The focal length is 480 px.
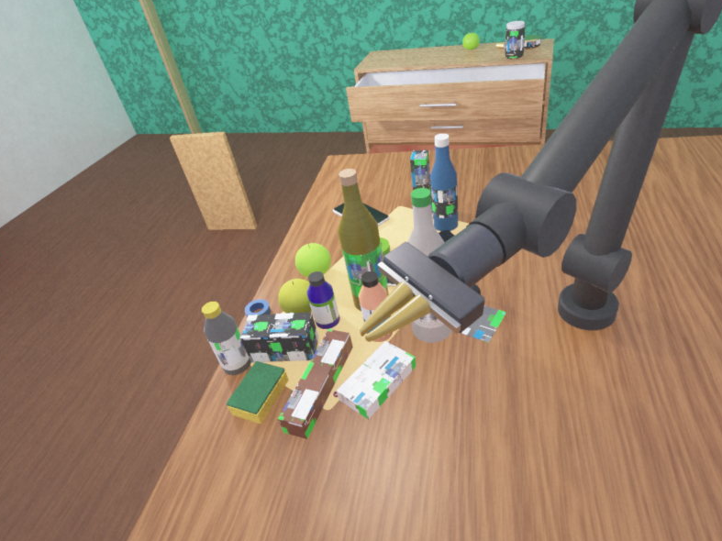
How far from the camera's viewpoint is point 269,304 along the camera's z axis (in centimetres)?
105.3

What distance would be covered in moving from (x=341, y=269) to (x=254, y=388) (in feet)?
1.223

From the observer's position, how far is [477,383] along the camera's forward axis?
32.06 inches

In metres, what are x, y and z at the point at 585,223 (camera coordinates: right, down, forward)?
(0.517, -0.109, 1.105)

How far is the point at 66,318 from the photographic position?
243.8 cm

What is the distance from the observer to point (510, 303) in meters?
0.945

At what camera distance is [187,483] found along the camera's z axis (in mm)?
754

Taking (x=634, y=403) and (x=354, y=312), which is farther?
(x=354, y=312)

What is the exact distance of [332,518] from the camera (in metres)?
0.678

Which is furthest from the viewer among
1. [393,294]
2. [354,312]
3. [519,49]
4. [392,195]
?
[519,49]

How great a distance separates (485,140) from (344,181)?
151.3 centimetres

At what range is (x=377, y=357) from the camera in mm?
857

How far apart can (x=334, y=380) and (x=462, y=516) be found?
0.307 m

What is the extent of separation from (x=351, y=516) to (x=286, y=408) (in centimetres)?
19.5

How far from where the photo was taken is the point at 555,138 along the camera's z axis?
1.843ft

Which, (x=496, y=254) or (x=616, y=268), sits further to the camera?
(x=616, y=268)

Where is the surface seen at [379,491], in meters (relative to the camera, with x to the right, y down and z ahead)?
(0.027, 0.321, 0.697)
